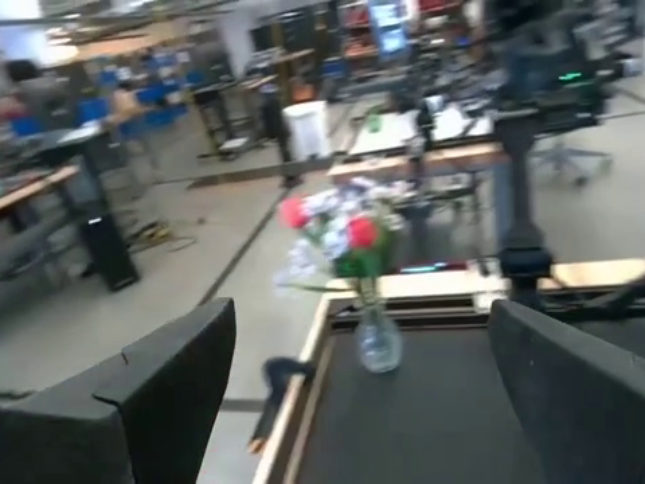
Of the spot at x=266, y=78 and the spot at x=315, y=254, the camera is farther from the spot at x=266, y=78.
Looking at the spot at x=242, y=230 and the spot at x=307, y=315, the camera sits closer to the spot at x=307, y=315.
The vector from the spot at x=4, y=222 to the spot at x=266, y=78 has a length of 10.1 feet.
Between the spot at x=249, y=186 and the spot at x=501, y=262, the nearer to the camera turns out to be the spot at x=501, y=262.
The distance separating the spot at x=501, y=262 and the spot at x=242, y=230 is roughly 10.3 feet.
